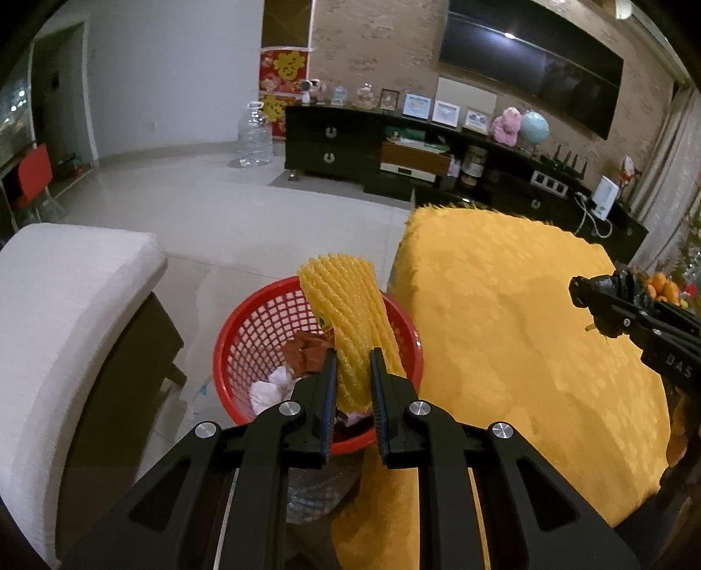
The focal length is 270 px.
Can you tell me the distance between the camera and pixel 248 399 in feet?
0.880

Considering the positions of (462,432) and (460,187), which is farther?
(460,187)

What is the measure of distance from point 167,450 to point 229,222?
3.128 feet

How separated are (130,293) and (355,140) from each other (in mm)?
1197

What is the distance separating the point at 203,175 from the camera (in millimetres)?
1451

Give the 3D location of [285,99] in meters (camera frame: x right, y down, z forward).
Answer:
(-0.426, -1.245, 1.401)

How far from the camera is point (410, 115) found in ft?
3.557

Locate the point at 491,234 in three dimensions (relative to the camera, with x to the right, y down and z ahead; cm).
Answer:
(27.7, -11.3, 47.5)

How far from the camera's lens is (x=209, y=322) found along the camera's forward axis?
73.3 cm

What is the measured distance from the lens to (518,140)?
43.30 inches

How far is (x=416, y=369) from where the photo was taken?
242 millimetres

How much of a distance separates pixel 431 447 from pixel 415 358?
0.198 metres

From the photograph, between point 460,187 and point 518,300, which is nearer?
point 518,300

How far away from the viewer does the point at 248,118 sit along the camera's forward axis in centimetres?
135.8

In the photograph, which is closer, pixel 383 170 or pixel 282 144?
pixel 383 170

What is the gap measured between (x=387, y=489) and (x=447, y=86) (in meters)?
1.783

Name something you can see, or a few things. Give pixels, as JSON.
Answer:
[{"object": "white cushioned seat", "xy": [57, 307]}, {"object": "big water bottle", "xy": [254, 136]}, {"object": "yellow foam fruit net", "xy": [346, 307]}, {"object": "red mesh basket", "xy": [245, 324]}]

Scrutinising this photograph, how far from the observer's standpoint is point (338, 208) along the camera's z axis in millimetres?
1234
